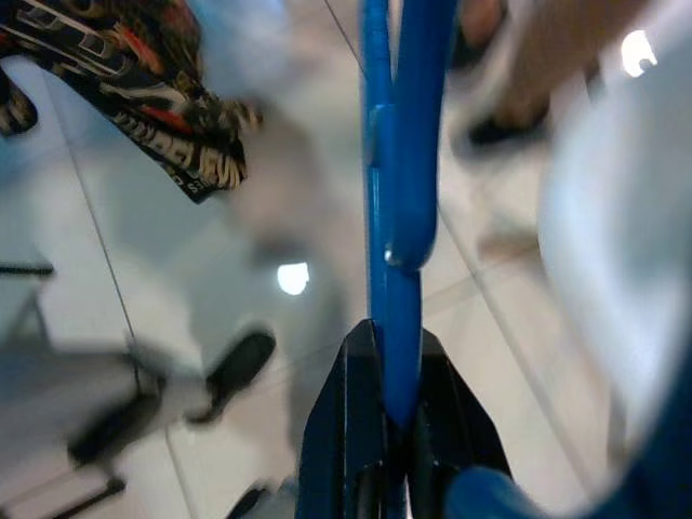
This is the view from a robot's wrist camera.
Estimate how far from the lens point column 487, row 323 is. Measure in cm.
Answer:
67.8 cm
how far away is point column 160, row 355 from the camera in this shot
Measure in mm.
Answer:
723 mm
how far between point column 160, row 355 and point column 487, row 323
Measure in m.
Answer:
0.528 m
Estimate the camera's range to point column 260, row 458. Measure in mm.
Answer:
673 mm
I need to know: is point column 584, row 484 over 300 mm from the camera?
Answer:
Yes
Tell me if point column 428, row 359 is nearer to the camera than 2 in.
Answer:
No
